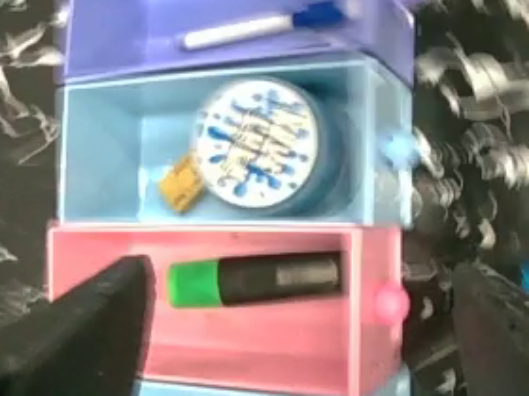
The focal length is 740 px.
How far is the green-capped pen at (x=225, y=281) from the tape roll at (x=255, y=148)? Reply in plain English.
About 0.092 m, straight-line.
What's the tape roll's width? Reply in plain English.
0.070 m or so.
